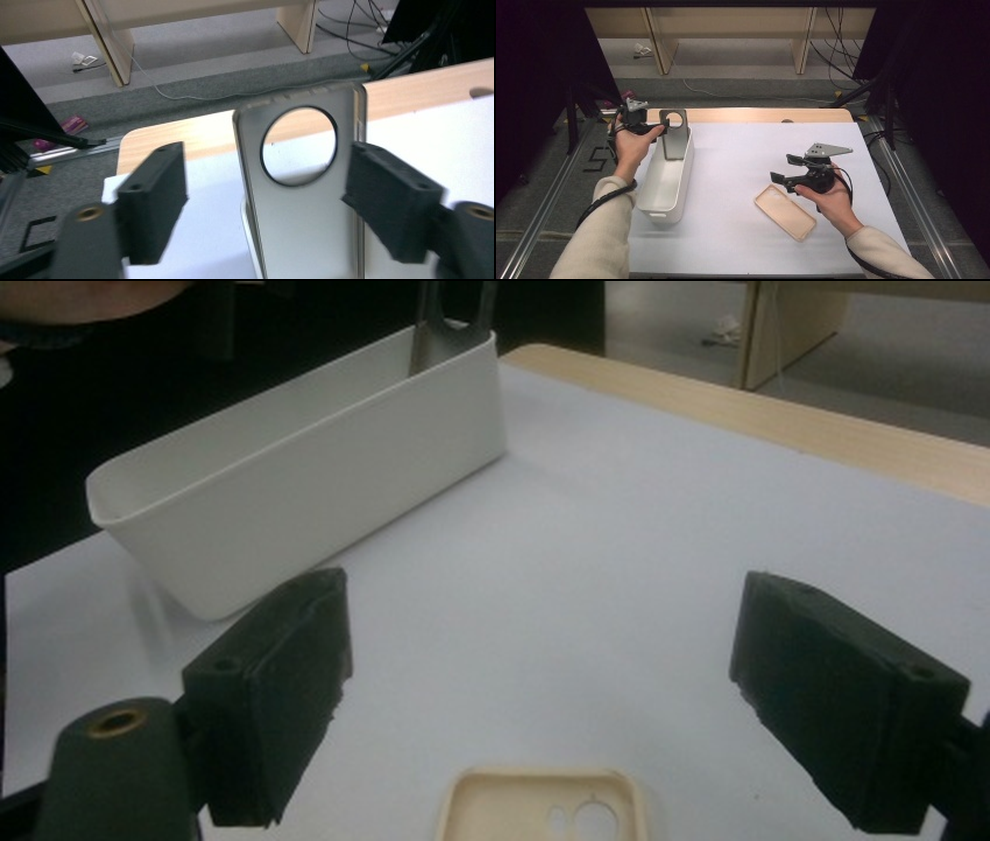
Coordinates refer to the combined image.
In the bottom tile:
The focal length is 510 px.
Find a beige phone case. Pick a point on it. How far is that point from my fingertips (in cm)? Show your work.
Where the fingertips would meet: pixel (534, 590), depth ≈ 11.2 cm
Beige phone case: pixel (543, 807), depth ≈ 21.1 cm
Forward = object depth − fingertip depth = 21.1 − 11.2 = 9.9 cm
Right of the fingertips ≈ 1.1 cm
Down from the fingertips ≈ 9.6 cm
Straight-line distance = √(forward² + right² + down²) = √(9.9² + 1.1² + 9.6²) = 13.8 cm
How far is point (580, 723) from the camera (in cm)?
23.7
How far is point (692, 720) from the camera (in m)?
0.23
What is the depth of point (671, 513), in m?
0.33
